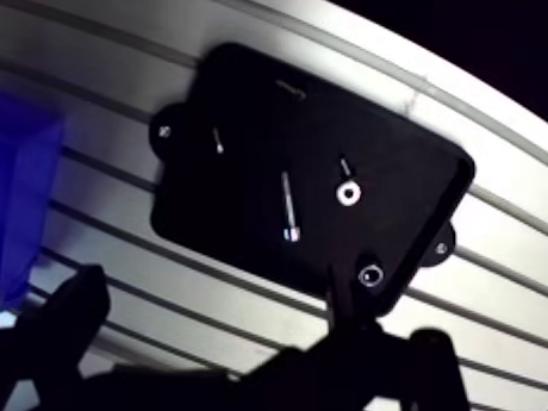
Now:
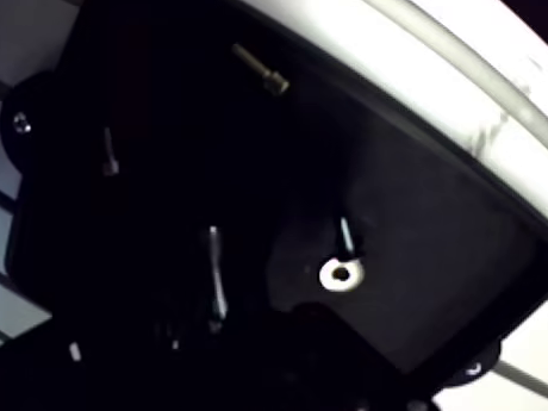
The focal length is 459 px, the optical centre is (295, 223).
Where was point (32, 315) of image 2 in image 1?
[158, 264]
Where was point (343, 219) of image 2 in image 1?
[342, 159]
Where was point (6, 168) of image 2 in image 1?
[149, 162]
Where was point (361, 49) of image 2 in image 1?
[337, 73]
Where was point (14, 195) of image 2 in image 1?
[154, 179]
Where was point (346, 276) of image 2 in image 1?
[351, 194]
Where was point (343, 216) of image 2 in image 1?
[342, 157]
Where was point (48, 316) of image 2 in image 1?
[170, 262]
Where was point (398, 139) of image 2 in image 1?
[363, 114]
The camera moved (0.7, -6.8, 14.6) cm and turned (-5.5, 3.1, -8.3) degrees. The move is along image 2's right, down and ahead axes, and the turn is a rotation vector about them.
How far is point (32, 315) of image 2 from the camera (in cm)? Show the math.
In image 1: (158, 264)
Lens distortion: too large to triangulate
Estimated depth: about 21.2 cm
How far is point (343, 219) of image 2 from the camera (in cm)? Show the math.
In image 1: (342, 159)
Lens distortion: small
With the camera's turn undone = (342, 159) rotated by (5.5, -3.1, 8.3) degrees = (330, 120)
Disparity in y = 120 - 219 = -99 px
Pixels from centre = 120 - 223 = -103 px
Depth = (focal length * move down - pixels from centre * move ahead) / disparity = (459 * (-6.8) - (-103) * 14.6) / (-99) = (-3121.2 - (-1503.8)) / (-99) = -1617.4 / (-99) = 16.3 cm
